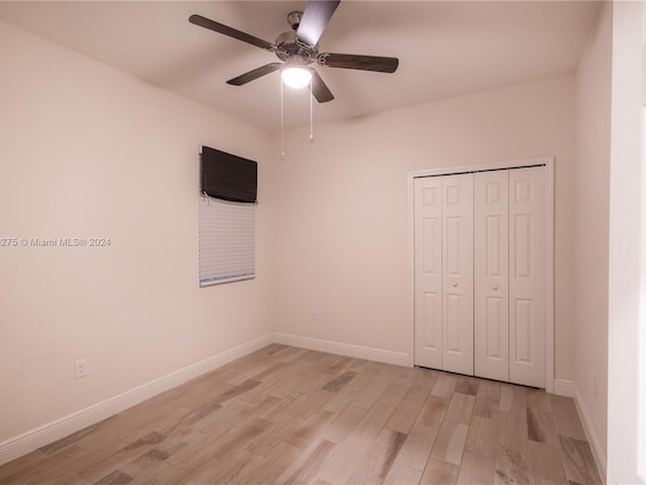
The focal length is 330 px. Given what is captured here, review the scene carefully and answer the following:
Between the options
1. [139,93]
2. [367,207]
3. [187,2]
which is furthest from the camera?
[367,207]

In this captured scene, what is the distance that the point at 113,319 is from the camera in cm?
267

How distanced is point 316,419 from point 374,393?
25.7 inches

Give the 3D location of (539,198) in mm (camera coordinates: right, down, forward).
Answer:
(1923, -388, 2891)

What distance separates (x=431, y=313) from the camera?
3392 mm

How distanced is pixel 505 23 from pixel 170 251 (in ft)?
10.4

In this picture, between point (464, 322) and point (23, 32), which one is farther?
point (464, 322)

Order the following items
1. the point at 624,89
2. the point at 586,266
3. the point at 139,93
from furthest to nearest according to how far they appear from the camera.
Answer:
the point at 139,93 > the point at 586,266 > the point at 624,89

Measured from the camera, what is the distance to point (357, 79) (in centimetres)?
286

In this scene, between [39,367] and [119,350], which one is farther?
[119,350]

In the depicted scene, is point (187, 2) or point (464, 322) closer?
point (187, 2)

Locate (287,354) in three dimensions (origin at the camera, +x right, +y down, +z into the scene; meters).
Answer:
(-0.42, 1.33, 3.92)

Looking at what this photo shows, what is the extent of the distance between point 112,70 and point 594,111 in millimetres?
3521

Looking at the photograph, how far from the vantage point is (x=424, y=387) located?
301cm

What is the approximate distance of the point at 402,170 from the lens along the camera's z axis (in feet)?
11.5

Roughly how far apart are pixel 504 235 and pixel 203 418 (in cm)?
301

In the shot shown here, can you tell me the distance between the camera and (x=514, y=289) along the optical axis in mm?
3005

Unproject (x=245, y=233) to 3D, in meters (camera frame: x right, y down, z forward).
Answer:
(-0.92, -0.10, 3.94)

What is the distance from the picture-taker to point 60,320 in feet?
7.74

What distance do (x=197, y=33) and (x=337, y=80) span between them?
1164mm

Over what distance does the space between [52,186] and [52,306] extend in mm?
836

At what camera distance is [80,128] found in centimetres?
247

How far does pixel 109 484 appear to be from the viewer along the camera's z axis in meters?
1.87
